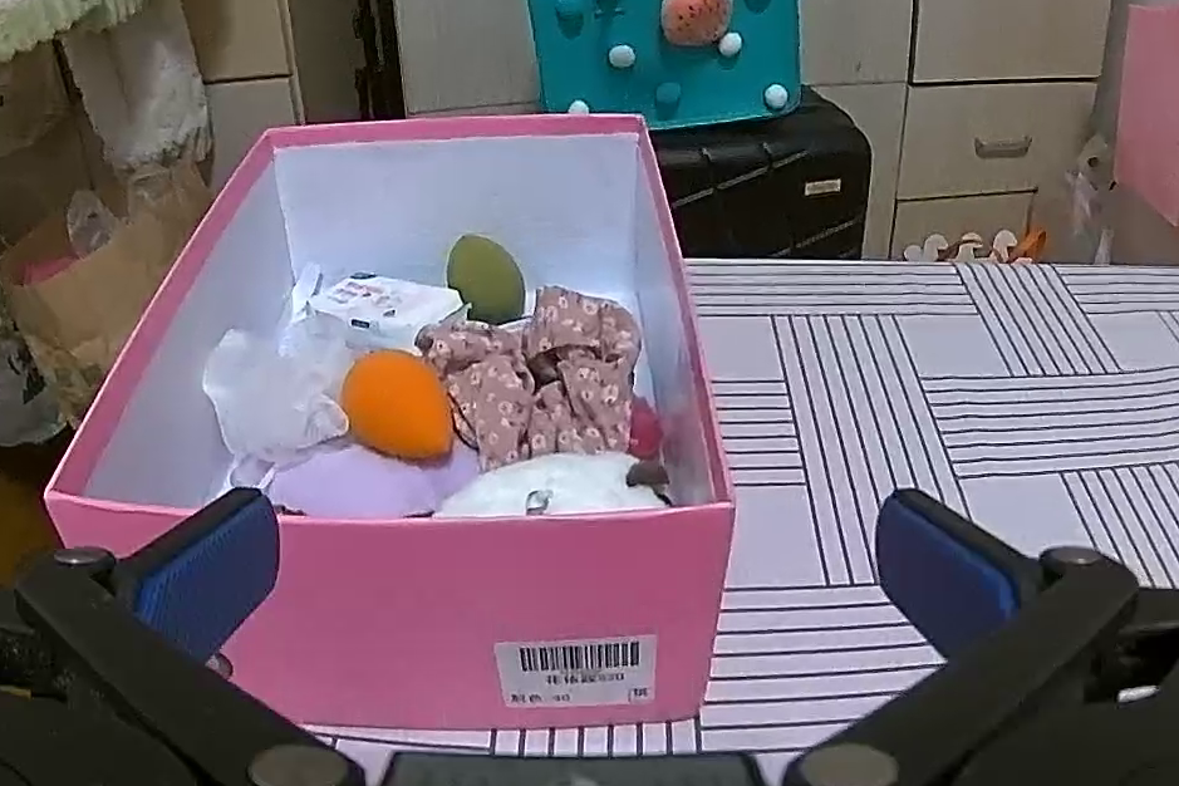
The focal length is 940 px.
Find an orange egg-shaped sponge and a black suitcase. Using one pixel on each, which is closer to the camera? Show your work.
Orange egg-shaped sponge: at (397, 399), depth ≈ 35.3 cm
Black suitcase: at (771, 190), depth ≈ 106.0 cm
Depths: 35.3 < 106.0
Answer: orange egg-shaped sponge
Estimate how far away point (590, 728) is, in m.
0.30
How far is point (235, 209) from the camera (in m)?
0.43
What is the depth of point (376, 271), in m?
0.52
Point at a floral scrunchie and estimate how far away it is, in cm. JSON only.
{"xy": [545, 372], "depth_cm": 38.9}
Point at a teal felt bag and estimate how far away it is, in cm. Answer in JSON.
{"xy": [667, 39], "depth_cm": 99.4}
